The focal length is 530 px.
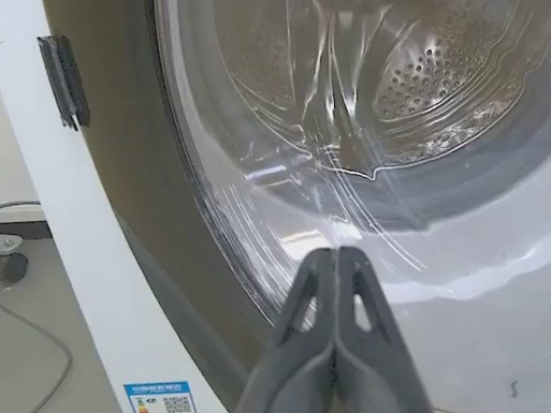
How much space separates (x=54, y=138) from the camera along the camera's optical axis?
425mm

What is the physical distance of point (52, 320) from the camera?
2.951 ft

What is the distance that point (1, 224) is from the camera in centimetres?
107.6

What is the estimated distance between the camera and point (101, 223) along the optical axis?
46.3 centimetres

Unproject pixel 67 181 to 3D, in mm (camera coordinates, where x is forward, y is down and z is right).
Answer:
(444, -19, -166)

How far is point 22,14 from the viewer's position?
1.249 feet

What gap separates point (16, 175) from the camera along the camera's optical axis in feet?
3.413

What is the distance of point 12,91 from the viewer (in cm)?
41.1

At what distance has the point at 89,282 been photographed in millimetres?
496

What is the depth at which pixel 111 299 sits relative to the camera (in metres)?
0.506
